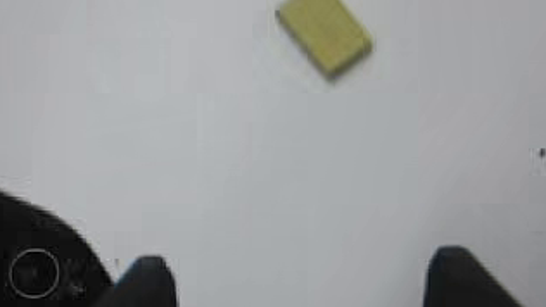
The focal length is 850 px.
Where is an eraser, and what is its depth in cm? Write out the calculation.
Location: (325, 31)
Edge pixels: (301, 48), (348, 9)
Size in the image = √((348 - 301)² + (48 - 9)²) = 61 px
Physical size ≈ 2.2 cm
Depth = focal length · physical size / size in the image = 850 · 2.2 / 61 = 30.7 cm
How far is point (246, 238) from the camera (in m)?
0.306
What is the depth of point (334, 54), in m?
0.299
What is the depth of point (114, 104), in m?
0.310
